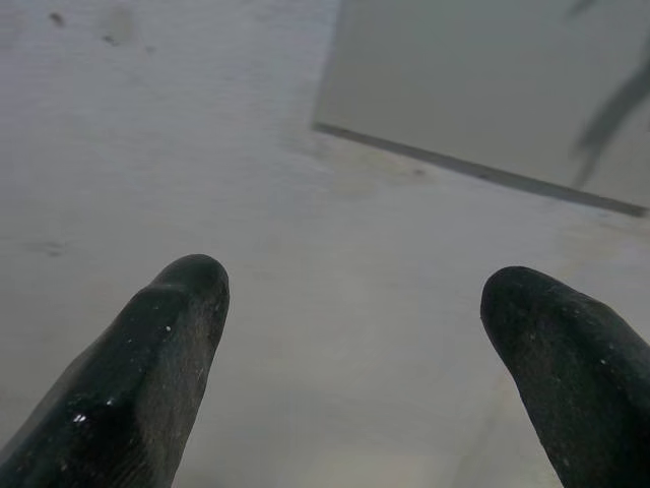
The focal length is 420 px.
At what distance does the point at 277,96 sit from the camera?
28.4cm

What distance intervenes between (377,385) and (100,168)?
32.5cm

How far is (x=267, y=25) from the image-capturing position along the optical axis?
0.861ft

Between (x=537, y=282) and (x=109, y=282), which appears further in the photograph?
(x=109, y=282)

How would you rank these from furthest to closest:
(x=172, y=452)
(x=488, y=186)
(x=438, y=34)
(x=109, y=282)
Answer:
1. (x=109, y=282)
2. (x=488, y=186)
3. (x=438, y=34)
4. (x=172, y=452)

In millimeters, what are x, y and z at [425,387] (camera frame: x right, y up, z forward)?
(97, -149, 428)

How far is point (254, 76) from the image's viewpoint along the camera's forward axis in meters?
0.278

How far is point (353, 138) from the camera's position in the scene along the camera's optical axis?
0.299 metres

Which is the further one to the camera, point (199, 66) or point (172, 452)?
point (199, 66)

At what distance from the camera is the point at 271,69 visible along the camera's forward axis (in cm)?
27.6

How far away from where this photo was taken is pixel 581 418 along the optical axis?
0.224 ft

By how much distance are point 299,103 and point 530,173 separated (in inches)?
7.08

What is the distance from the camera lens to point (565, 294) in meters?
0.081

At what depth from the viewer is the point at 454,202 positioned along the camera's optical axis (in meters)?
0.324

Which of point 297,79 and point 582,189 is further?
point 582,189

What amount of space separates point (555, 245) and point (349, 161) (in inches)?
7.35

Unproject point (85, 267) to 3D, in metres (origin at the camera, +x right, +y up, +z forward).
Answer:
(-0.216, -0.021, 0.359)

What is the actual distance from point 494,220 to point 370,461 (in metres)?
0.334

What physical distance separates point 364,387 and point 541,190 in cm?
25.6

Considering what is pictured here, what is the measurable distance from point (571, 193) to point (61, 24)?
0.379 m

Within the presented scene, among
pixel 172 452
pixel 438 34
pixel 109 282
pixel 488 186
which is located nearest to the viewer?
pixel 172 452

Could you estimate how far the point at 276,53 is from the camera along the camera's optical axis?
0.888ft

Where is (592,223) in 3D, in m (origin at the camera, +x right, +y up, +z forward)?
(0.211, 0.017, 0.332)
